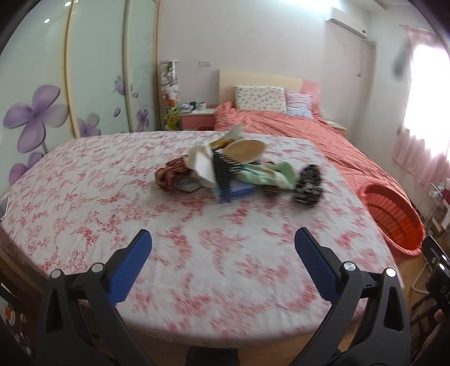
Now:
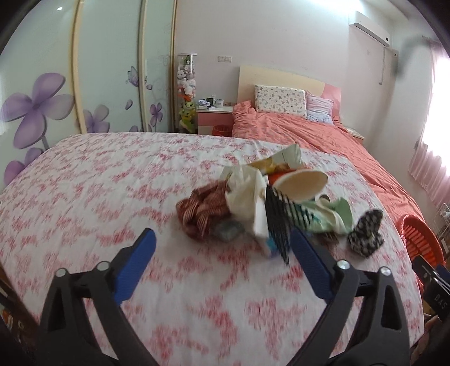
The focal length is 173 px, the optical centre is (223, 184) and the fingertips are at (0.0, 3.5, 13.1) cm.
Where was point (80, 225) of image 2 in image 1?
[85, 196]
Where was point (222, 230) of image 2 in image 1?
[185, 184]
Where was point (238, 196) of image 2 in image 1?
[191, 157]
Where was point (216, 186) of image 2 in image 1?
[181, 157]
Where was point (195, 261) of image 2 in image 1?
[166, 206]
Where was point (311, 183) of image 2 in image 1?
[250, 150]
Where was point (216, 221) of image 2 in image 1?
[180, 178]
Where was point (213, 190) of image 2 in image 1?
[179, 159]
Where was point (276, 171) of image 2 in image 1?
[224, 144]
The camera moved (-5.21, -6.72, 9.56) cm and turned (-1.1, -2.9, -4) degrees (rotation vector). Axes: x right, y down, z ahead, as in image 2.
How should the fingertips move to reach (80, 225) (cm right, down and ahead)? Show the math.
In image 1: (85, 196)
Lens distortion: too large to triangulate
Depth ~ 20.4 cm
Right of the camera ~ -23.4 cm
Down from the camera ~ 6.7 cm
From the fingertips = (right, down, depth) - fingertips = (-23.4, 6.7, 20.4) - (0.0, 3.5, 13.1) = (-23.4, 3.2, 7.3) cm
Between the fingers? no
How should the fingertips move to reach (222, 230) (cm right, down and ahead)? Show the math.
In image 1: (185, 184)
Lens distortion: small
Corrected for the turn = (185, 184) rotated by (1.1, 2.9, 4) degrees = (194, 178)
Shift in y = 178 - 230 = -52 px
Pixels from centre = 178 - 184 = -6 px
Depth = (focal length * move down - pixels from centre * move ahead) / shift = (173 * (-6.72) - (-6) * 9.56) / (-52) = (-1162.56 - (-57.36)) / (-52) = -1105.2 / (-52) = 21.3 cm
Right of the camera ~ -0.2 cm
Down from the camera ~ 5.8 cm
From the fingertips = (right, down, depth) - fingertips = (-0.2, 5.8, 21.3) - (0.0, 3.5, 13.1) = (-0.2, 2.3, 8.2) cm
Between the fingers? no
